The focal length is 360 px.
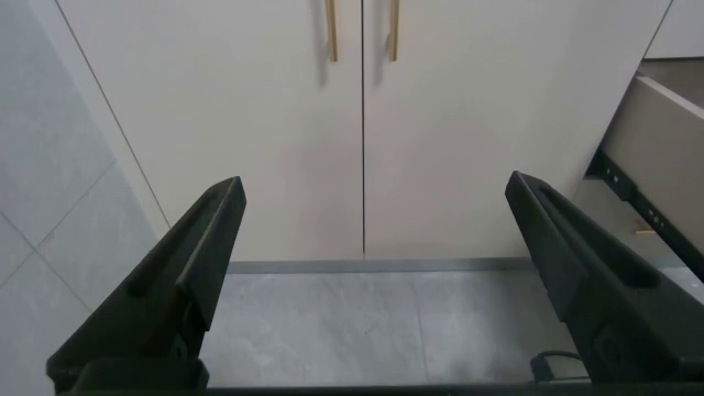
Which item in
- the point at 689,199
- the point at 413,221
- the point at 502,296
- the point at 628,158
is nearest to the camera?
the point at 689,199

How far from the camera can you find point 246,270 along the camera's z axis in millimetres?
902

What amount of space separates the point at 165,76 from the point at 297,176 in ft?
0.850

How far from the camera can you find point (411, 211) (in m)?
0.712

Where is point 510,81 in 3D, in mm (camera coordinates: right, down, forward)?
(244, -184, 534)

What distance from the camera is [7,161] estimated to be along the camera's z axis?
16.77 inches

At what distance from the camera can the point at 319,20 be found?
0.473 metres

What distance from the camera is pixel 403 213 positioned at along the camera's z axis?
714mm

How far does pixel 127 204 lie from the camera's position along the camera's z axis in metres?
0.636

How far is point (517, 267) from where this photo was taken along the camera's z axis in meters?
0.899

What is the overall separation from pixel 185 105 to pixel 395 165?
359mm

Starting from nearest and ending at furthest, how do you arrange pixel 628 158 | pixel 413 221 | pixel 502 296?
pixel 628 158 → pixel 413 221 → pixel 502 296

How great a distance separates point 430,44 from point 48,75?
531 millimetres

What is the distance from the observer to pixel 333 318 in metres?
0.818

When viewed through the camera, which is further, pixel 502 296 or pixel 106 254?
pixel 502 296

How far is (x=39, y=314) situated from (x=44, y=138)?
0.783ft

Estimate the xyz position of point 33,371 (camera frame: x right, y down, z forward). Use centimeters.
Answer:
(-42.2, 22.5, 46.2)

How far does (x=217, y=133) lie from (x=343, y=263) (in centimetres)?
44.9

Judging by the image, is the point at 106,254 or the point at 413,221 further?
the point at 413,221

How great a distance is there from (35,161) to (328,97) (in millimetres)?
407

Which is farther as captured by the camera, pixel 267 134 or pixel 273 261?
pixel 273 261

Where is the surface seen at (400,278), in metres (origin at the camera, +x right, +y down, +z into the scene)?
(0.127, 0.193, 0.896)

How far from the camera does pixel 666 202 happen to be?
1.628 ft
